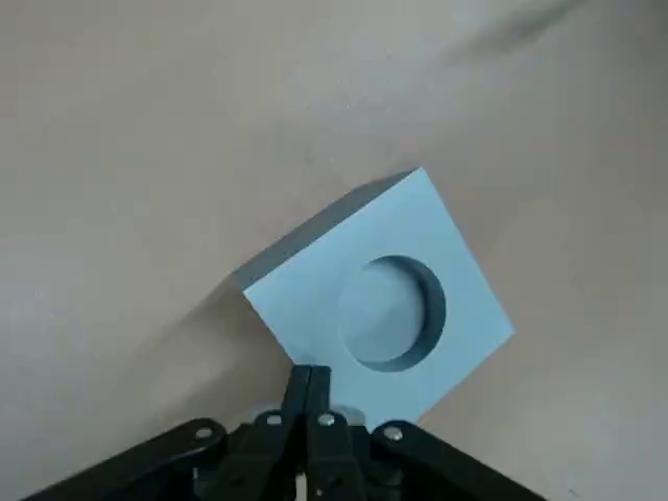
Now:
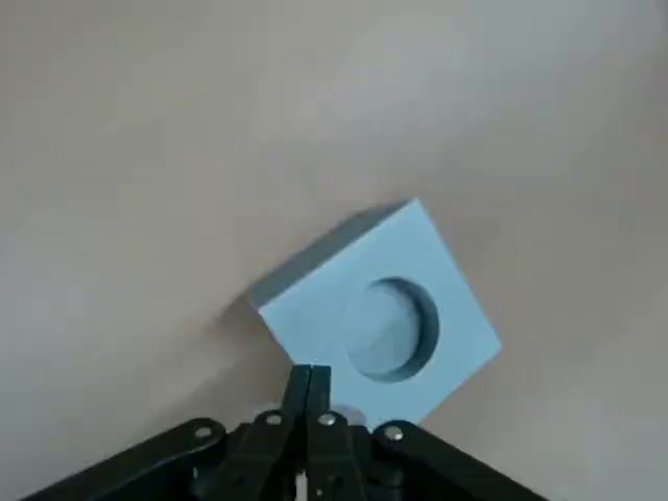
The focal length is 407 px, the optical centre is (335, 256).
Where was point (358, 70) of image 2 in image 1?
[355, 33]
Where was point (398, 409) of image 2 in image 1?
[398, 404]
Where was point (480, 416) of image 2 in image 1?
[486, 408]
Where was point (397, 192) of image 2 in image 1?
[398, 167]
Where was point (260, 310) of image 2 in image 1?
[245, 292]
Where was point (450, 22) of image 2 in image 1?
out of view
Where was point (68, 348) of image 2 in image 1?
[37, 336]
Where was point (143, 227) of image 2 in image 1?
[119, 203]
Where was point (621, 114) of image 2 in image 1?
[639, 84]
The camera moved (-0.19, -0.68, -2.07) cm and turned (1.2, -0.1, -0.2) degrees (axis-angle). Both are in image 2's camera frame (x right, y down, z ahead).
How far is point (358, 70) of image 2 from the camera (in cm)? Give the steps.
Same point in image 1: (355, 33)
Lens distortion: small
Without the rotation = (355, 33) rotated by (-1.2, 0.1, 0.2) degrees = (356, 44)
Parallax in y = 44 - 70 = -26 px
Pixels from centre = 44 - 256 = -212 px
Depth = (focal length × move down - pixels from centre × move ahead) / parallax = (407 × (-0.68) - (-212) × (-2.07)) / (-26) = (-276.76 - 438.84) / (-26) = -715.6 / (-26) = 27.5 cm
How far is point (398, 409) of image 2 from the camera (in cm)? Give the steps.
Same point in image 1: (398, 404)
Lens distortion: small
Without the rotation = (398, 404) rotated by (-1.2, 0.1, 0.2) degrees = (399, 414)
Parallax in y = 414 - 409 = 5 px, too small to triangulate
Depth by eye ≈ 19.2 cm
